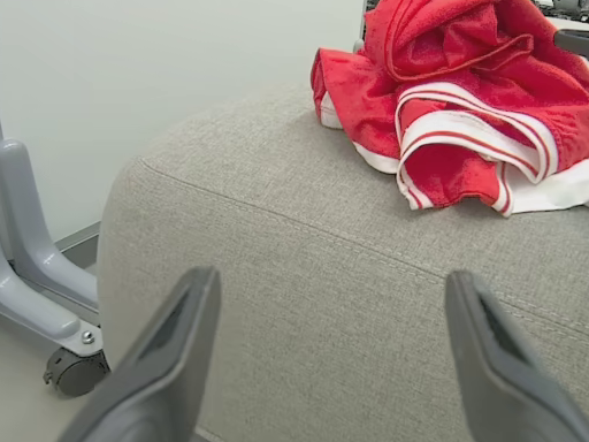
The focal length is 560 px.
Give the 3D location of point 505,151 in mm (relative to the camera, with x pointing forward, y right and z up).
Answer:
(368, 137, 45)

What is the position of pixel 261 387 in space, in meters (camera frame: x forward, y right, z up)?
(0.410, -0.024, -0.124)

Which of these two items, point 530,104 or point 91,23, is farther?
point 91,23

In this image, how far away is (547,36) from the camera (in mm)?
386

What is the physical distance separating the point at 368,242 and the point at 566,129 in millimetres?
153

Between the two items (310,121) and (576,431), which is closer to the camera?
(576,431)

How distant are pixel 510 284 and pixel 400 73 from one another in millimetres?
166

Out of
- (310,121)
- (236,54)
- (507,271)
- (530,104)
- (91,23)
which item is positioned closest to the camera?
(507,271)

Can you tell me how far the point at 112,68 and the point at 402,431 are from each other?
2.192 feet

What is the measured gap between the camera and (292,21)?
1156 millimetres

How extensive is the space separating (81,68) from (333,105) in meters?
0.484

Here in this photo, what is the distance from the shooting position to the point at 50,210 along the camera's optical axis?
794 mm

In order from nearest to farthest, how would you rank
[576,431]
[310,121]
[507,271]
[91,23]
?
[576,431], [507,271], [310,121], [91,23]

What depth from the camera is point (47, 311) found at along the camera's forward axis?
2.231 feet

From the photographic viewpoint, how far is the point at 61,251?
81.8 cm

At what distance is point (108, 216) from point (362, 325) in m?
0.249

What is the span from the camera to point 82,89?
0.788 m

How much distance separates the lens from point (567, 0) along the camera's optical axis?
103.34 inches

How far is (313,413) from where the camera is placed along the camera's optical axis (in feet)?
1.274

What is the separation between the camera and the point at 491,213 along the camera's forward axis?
0.367 metres

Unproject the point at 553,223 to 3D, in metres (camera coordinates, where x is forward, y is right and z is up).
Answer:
(0.356, 0.167, -0.002)

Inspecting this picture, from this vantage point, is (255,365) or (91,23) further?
(91,23)

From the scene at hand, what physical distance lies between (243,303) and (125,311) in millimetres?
138
